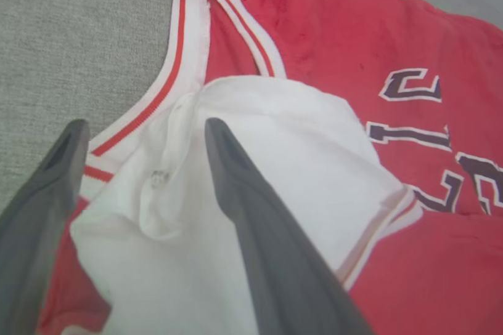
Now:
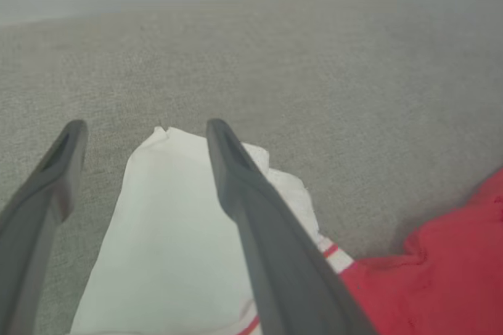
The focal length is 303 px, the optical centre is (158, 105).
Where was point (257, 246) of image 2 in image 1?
on the gripper
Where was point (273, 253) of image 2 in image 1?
on the gripper
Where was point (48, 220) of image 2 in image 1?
on the gripper
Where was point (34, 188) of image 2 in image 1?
on the gripper
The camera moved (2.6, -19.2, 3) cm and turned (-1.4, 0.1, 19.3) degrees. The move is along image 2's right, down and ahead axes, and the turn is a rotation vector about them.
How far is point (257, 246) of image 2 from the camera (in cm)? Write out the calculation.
Same point in image 1: it moves with the camera, so can't triangulate
Depth ~ 6.6 cm
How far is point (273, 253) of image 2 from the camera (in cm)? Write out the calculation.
Same point in image 1: it moves with the camera, so can't triangulate
Depth ~ 6.3 cm
